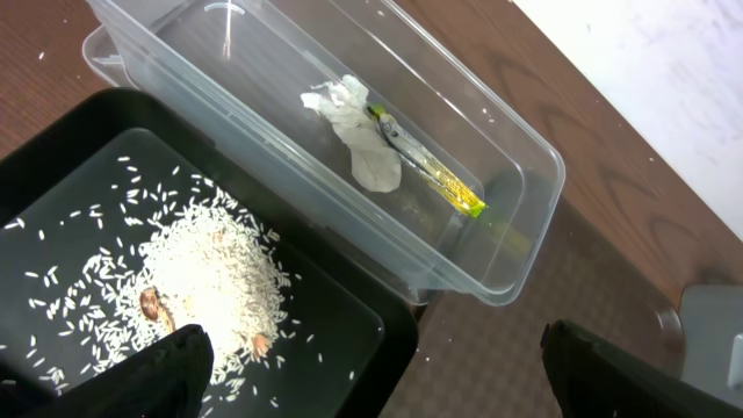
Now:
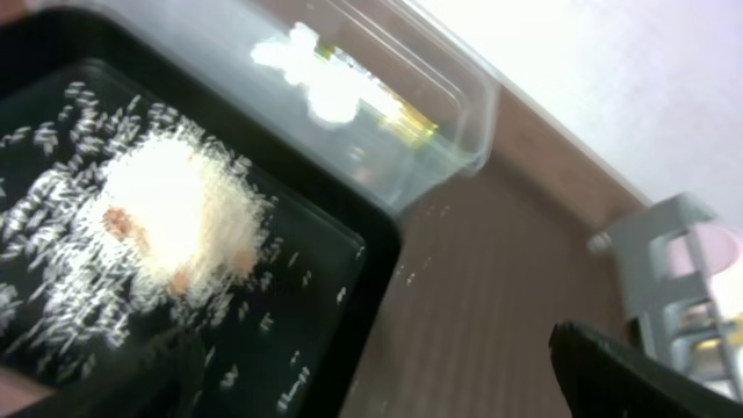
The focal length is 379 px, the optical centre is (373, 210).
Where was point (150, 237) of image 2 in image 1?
[176, 321]
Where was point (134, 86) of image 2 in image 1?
[174, 155]
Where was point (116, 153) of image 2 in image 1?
[153, 233]
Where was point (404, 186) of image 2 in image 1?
[429, 285]
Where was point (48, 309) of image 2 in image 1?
hidden
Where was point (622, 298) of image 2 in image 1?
hidden
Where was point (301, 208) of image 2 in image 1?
[324, 285]
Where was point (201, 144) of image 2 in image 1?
[232, 218]
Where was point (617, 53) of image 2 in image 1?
out of view
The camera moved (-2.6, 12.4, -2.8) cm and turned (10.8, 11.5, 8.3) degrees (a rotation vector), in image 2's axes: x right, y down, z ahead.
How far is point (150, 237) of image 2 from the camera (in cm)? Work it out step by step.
Match in image 1: (176, 321)
Lens distortion: small
With the camera's turn undone = (176, 321) rotated by (-10.8, -11.5, -8.3) degrees = (70, 469)
Disparity in y = 469 − 237 = 232 px
Pixels from centre = 469 − 210 = 259 px
Depth = (focal length × move down − pixels from centre × move ahead) / disparity = (379 × 12.4 − 259 × (-2.8)) / 232 = (4699.6 − (-725.2)) / 232 = 5424.8 / 232 = 23.4 cm
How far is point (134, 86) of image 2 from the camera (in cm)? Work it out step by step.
Match in image 1: (174, 155)
Lens distortion: small
With the camera's turn undone = (174, 155) rotated by (-10.8, -11.5, -8.3) degrees = (63, 264)
Disparity in y = 264 − 86 = 178 px
Pixels from centre = 264 − 210 = 54 px
Depth = (focal length × move down − pixels from centre × move ahead) / disparity = (379 × 12.4 − 54 × (-2.8)) / 178 = (4699.6 − (-151.2)) / 178 = 4850.8 / 178 = 27.3 cm
